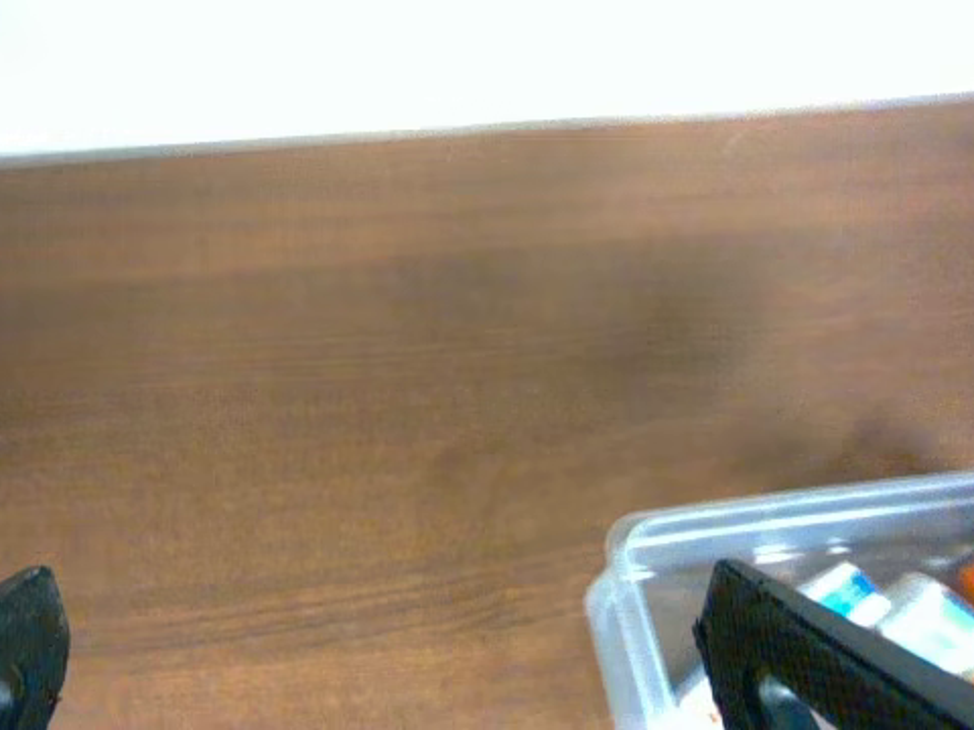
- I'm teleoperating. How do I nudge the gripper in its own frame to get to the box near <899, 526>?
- 28.5 centimetres to the right; 16.8 centimetres down; 21.8 centimetres forward
